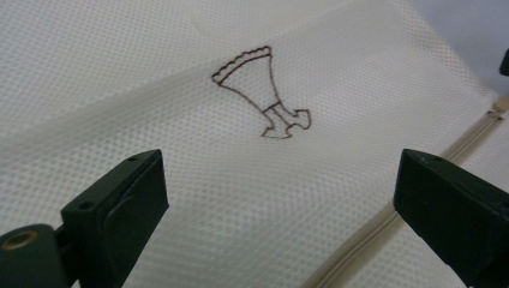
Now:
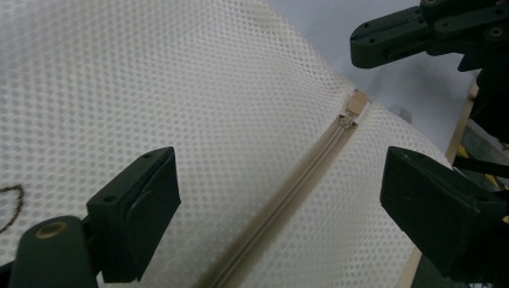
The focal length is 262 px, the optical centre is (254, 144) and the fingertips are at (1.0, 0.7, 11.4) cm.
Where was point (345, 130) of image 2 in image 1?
[495, 120]
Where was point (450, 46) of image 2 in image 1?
out of view
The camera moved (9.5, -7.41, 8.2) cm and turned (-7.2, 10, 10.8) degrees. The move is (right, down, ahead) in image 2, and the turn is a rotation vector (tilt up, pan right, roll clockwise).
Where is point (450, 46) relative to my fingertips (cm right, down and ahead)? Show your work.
Same point in image 1: out of view, so can't triangulate
Depth: about 15.4 cm
Right of the camera: about 11.7 cm
Down from the camera: about -5.8 cm
From the fingertips = (right, down, depth) - fingertips = (11.7, -5.8, 15.4) - (1.0, 0.7, 11.4) = (10.7, -6.5, 4.0) cm
Is that point where the fingertips would close? no
